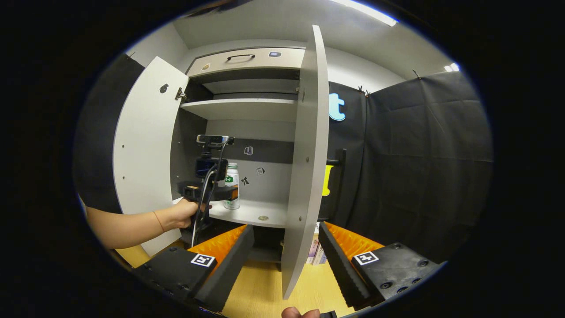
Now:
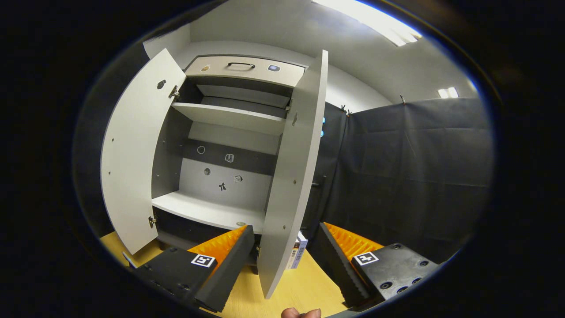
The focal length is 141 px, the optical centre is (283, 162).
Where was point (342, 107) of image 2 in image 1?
[360, 88]
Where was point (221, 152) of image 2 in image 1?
[239, 146]
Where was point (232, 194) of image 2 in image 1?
[256, 187]
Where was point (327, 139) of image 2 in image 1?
[349, 121]
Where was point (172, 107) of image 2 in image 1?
[181, 108]
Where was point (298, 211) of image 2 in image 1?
[312, 198]
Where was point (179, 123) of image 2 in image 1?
[193, 124]
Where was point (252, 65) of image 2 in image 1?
[252, 55]
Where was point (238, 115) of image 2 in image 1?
[248, 105]
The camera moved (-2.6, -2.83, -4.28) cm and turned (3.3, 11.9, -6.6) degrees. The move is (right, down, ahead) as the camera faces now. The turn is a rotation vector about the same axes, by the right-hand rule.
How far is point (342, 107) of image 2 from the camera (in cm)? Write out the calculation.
Same point in image 1: (360, 88)
Lens distortion: too large to triangulate
Depth ≈ 133.3 cm
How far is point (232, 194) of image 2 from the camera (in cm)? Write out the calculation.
Same point in image 1: (256, 187)
Lens distortion: too large to triangulate
Depth ≈ 69.3 cm
